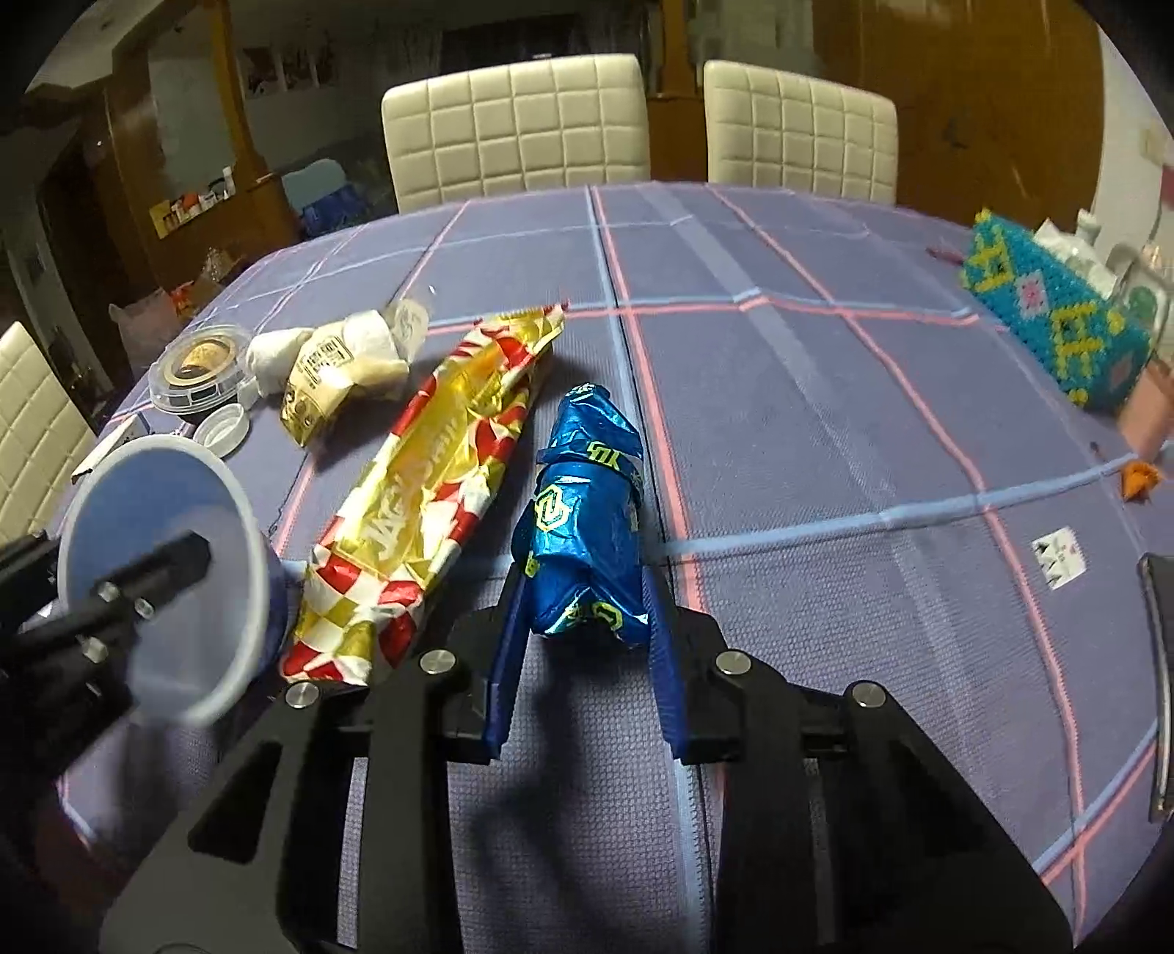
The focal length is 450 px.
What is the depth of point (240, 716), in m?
0.101
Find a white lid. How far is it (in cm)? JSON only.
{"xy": [221, 432], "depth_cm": 19.8}
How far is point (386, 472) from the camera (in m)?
0.153
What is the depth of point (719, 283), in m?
0.278
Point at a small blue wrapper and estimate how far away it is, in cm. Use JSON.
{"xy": [577, 541], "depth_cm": 10.0}
